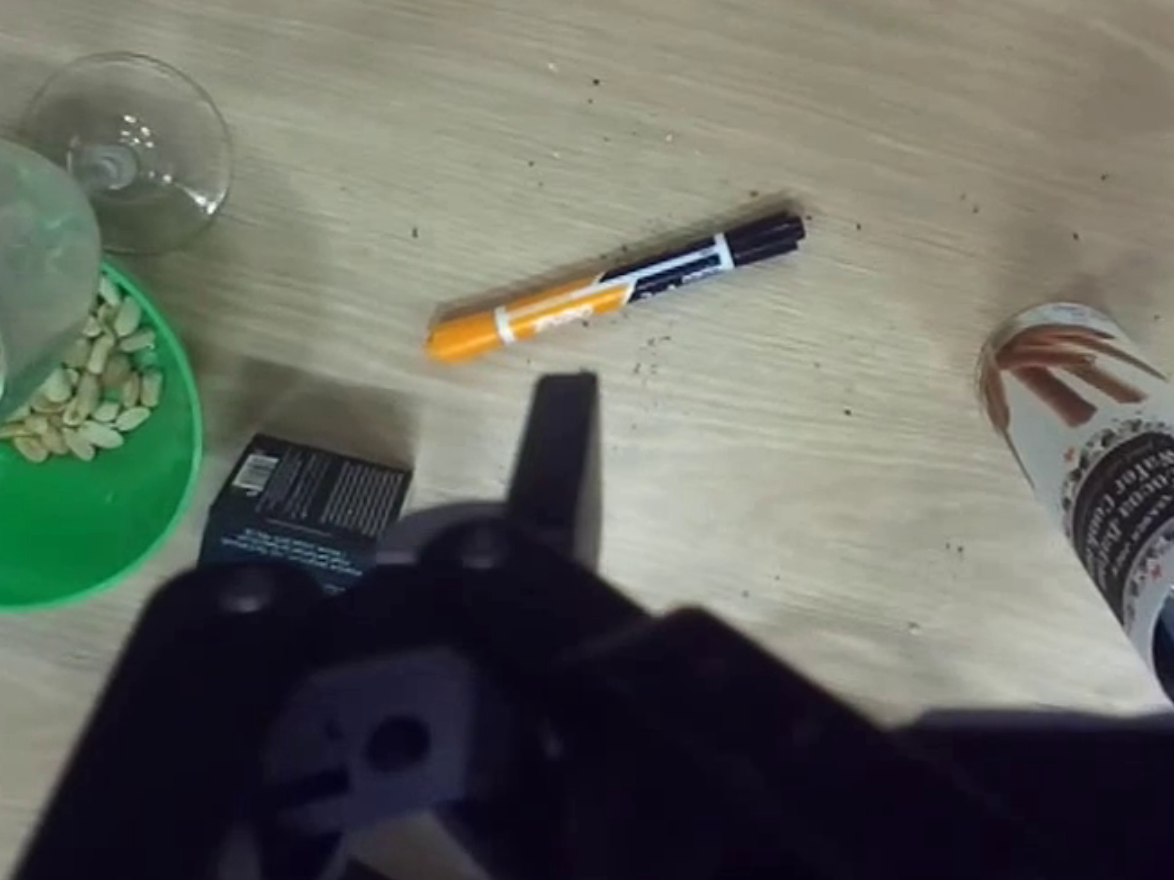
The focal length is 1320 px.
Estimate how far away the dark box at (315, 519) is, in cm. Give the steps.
Actual size ≈ 6.2 cm
Edge pixels: (219, 495), (379, 535)
Apparent size = √((379 − 219)² + (535 − 495)²) = 165 px
Depth = focal length × actual size / apparent size = 1320 × 6.2 / 165 = 49.6 cm
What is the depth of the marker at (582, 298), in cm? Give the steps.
Actual size ≈ 15.9 cm
Edge pixels: (425, 349), (804, 227)
Apparent size = √((804 − 425)² + (349 − 227)²) = 398 px
Depth = focal length × actual size / apparent size = 1320 × 15.9 / 398 = 52.7 cm
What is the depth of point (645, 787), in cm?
9.1
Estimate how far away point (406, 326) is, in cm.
54.3
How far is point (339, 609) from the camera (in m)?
0.113
